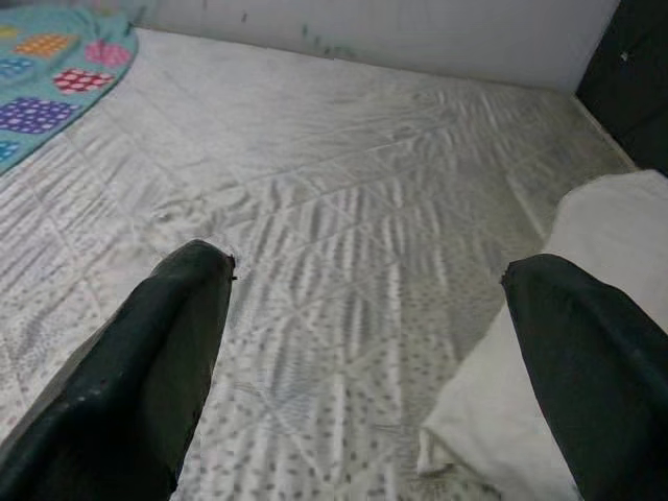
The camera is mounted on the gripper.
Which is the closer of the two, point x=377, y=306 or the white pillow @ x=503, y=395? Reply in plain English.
Should be the white pillow @ x=503, y=395.
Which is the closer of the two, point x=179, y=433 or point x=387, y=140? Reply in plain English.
Should be point x=179, y=433.
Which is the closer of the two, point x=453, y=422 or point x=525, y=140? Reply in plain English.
Should be point x=453, y=422.
